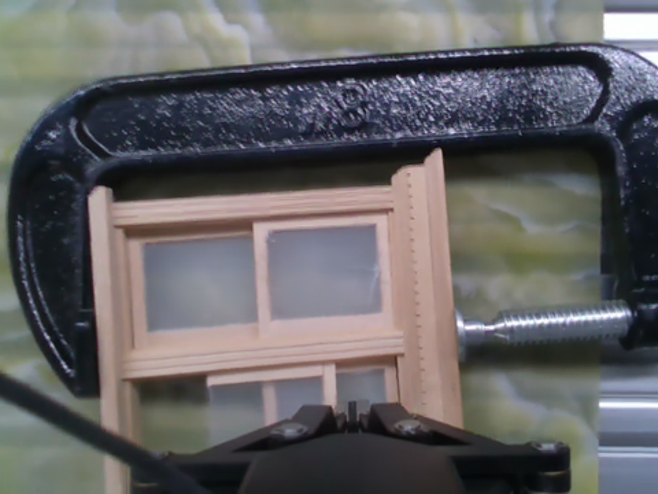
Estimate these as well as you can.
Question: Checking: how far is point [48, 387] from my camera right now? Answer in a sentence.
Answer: The depth of point [48, 387] is 28.5 cm.

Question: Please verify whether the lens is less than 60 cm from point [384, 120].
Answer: Yes

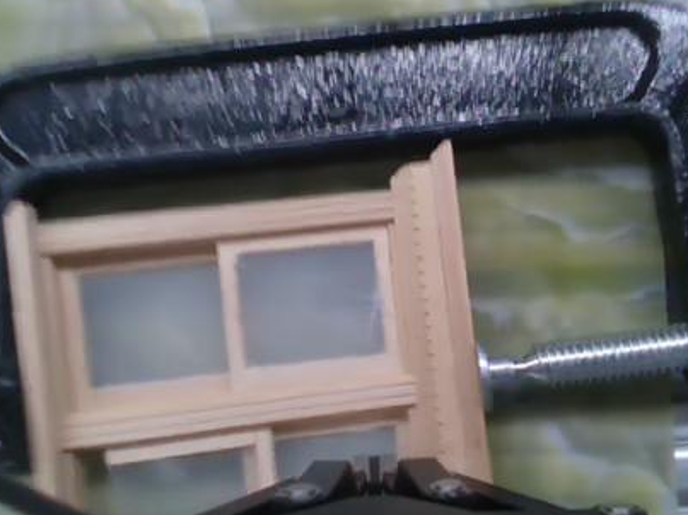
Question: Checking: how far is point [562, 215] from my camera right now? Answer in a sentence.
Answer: The depth of point [562, 215] is 27.2 cm.

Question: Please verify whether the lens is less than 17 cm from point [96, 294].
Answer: No

